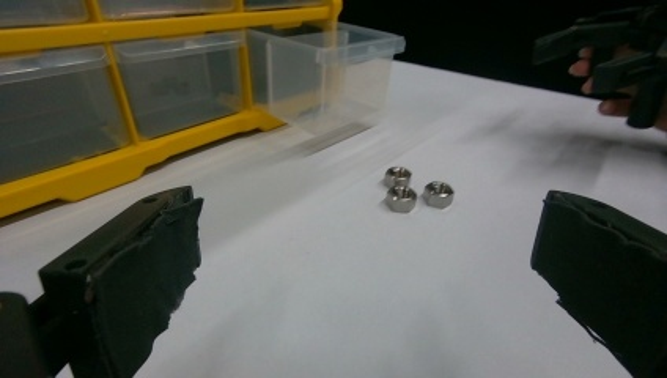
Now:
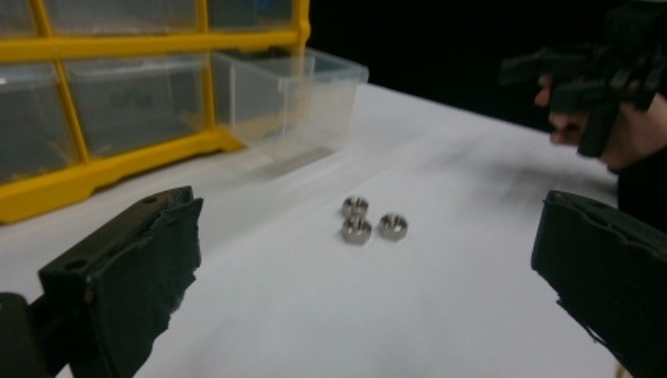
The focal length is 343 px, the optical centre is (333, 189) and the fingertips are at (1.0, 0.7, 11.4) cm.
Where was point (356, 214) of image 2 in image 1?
[399, 183]
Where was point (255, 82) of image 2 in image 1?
[292, 56]
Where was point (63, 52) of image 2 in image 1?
[112, 35]
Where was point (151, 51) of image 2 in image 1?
[191, 30]
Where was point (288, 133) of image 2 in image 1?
[326, 109]
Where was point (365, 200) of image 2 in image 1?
[408, 170]
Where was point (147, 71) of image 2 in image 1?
[188, 50]
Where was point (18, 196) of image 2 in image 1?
[77, 175]
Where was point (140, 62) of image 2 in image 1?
[182, 42]
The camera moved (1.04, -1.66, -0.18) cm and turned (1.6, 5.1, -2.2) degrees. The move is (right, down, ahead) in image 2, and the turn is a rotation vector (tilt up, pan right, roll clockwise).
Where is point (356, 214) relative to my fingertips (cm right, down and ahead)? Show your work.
Same point in image 1: (399, 183)
Lens distortion: small
With the camera's turn undone = (399, 183) rotated by (-1.6, -5.1, 2.2) degrees = (368, 195)
Parallax in y = 195 - 214 = -19 px
Pixels from centre = 195 - 189 = 6 px
Depth = (focal length * move down - pixels from centre * move ahead) / parallax = (343 * (-1.66) - 6 * (-0.18)) / (-19) = (-569.38 - (-1.08)) / (-19) = -568.3 / (-19) = 29.9 cm
Right of the camera = (x - centre x) * depth / focal length = (356 - 333) * 29.9 / 343 = 2.0 cm
Down from the camera = (y - centre y) * depth / focal length = (214 - 189) * 29.9 / 343 = 2.2 cm
From the fingertips = (right, down, depth) - fingertips = (2.0, 2.2, 29.9) - (1.0, 0.7, 11.4) = (1.0, 1.5, 18.5) cm
Between the fingers? no
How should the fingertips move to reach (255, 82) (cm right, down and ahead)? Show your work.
Same point in image 1: (292, 56)
Lens distortion: small
With the camera's turn undone = (292, 56) rotated by (-1.6, -5.1, 2.2) degrees = (266, 63)
Parallax in y = 63 - 82 = -19 px
Pixels from centre = 63 - 189 = -126 px
Depth = (focal length * move down - pixels from centre * move ahead) / parallax = (343 * (-1.66) - (-126) * (-0.18)) / (-19) = (-569.38 - 22.68) / (-19) = -592.06 / (-19) = 31.2 cm
Right of the camera = (x - centre x) * depth / focal length = (255 - 333) * 31.2 / 343 = -7.1 cm
Down from the camera = (y - centre y) * depth / focal length = (82 - 189) * 31.2 / 343 = -9.7 cm
From the fingertips = (right, down, depth) - fingertips = (-7.1, -9.7, 31.2) - (1.0, 0.7, 11.4) = (-8.1, -10.4, 19.8) cm
Between the fingers? no
